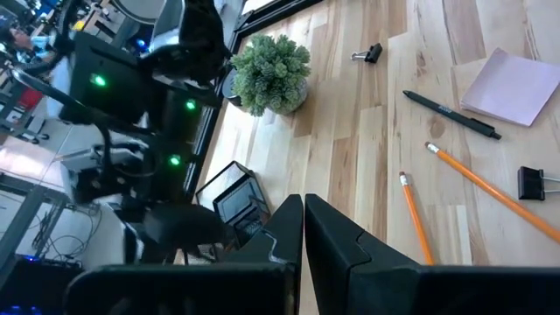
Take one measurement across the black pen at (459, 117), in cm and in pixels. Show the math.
True span: about 14.3 cm
Edges: (402, 91), (501, 137)
Span in pixels = sqrt((501 - 402)^2 + (137 - 91)^2) = 109 px
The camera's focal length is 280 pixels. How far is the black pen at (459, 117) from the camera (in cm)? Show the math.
Depth = focal length * true span / span in pixels = 280 * 14.3 / 109 = 36.7 cm
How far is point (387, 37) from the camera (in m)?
0.500
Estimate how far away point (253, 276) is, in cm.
3.5
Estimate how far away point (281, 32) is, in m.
0.705
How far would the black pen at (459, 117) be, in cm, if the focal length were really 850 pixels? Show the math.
Depth = focal length * true span / span in pixels = 850 * 14.3 / 109 = 111.5 cm
